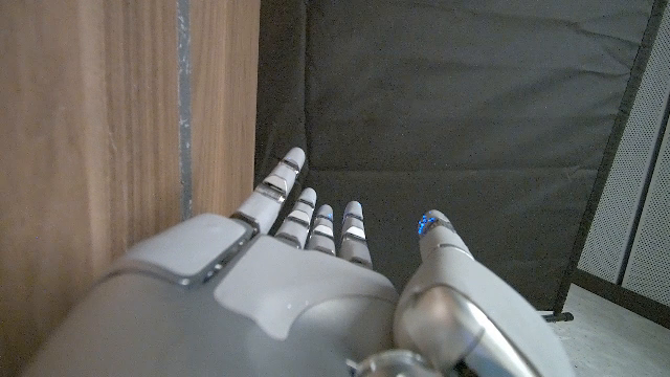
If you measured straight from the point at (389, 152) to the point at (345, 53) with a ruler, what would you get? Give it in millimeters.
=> 194 mm.
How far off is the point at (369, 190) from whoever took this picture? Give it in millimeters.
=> 503 mm.
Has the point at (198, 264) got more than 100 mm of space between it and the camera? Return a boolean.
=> False
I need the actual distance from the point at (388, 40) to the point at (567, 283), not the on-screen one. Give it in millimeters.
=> 769 mm.
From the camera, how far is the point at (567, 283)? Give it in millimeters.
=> 652 mm.
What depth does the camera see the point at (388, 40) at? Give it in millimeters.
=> 441 mm.
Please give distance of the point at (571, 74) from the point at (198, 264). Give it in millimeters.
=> 755 mm.
